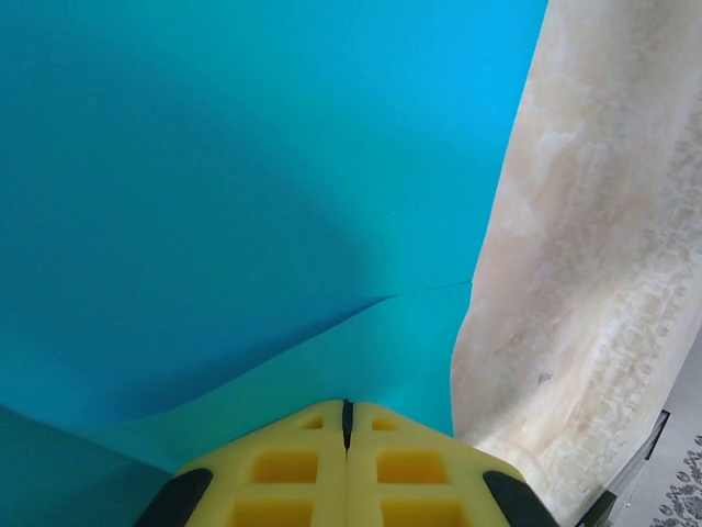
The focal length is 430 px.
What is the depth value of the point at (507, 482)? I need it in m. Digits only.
0.061
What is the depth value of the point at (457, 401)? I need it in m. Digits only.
0.133
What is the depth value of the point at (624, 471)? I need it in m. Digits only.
0.477
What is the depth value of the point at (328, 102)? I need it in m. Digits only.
0.064
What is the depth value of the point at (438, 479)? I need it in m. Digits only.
0.070
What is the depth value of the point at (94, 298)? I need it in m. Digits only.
0.052
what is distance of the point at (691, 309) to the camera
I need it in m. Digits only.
0.384
